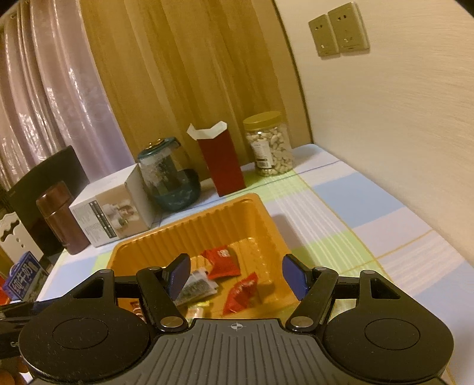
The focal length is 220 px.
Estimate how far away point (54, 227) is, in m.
0.46
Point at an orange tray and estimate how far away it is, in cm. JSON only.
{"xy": [240, 224], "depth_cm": 36.0}
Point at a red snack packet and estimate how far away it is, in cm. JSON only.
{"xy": [240, 293], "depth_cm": 23.8}
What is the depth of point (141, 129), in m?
0.53
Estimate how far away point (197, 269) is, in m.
0.31
